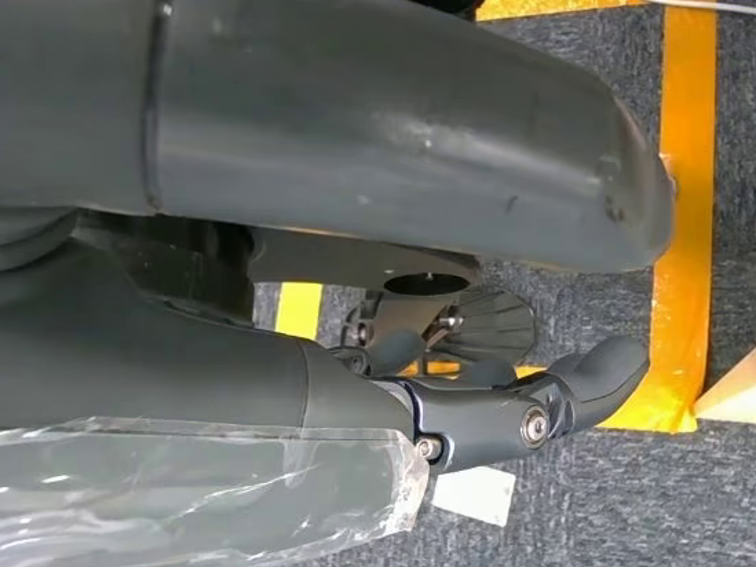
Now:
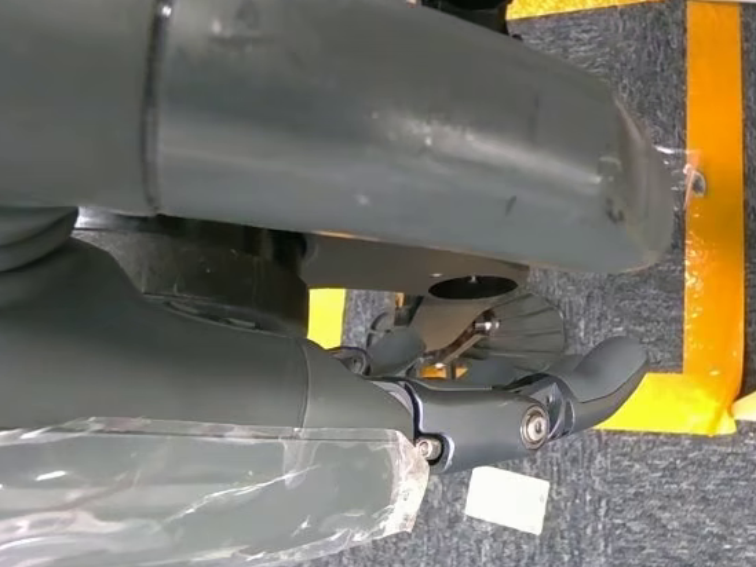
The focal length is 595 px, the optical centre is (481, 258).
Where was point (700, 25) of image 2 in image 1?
[677, 31]
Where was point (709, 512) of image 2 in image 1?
[668, 508]
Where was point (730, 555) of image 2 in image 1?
[687, 549]
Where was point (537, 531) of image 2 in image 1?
[502, 523]
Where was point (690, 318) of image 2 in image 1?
[656, 318]
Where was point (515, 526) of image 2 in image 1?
[481, 517]
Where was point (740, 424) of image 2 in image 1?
[701, 423]
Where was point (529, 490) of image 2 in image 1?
[494, 482]
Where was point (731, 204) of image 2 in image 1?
[701, 208]
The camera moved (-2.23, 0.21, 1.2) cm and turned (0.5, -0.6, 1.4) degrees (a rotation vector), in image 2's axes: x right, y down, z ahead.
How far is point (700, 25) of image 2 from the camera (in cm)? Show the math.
Same point in image 1: (677, 31)
Lens distortion: small
Corrected for the turn = (677, 31) rotated by (-0.5, 0.6, -1.4) degrees = (678, 31)
Disparity in x = 678 - 700 = -22 px
Pixels from centre = 678 - 481 = 197 px
Depth = (focal length * move right - pixels from centre * move ahead) / disparity = (595 * (-2.23) - 197 * 1.2) / (-22) = (-1326.85 - 236.4) / (-22) = -1563.25 / (-22) = 71.1 cm
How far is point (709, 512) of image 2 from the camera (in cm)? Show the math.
Same point in image 1: (668, 508)
Lens distortion: small
Corrected for the turn = (668, 508) rotated by (-0.5, 0.6, -1.4) degrees = (682, 510)
Disparity in x = 682 - 709 = -27 px
Pixels from centre = 682 - 481 = 201 px
Depth = (focal length * move right - pixels from centre * move ahead) / disparity = (595 * (-2.23) - 201 * 1.2) / (-27) = (-1326.85 - 241.2) / (-27) = -1568.05 / (-27) = 58.1 cm
